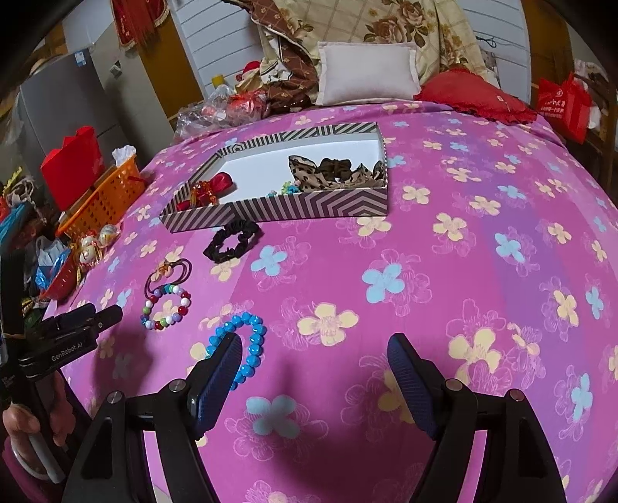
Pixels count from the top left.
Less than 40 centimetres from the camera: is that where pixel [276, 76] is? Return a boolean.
False
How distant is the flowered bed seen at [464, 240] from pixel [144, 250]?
45.7 centimetres.
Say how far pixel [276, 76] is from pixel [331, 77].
24.4 centimetres.
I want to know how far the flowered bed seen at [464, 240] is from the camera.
20.1 centimetres.
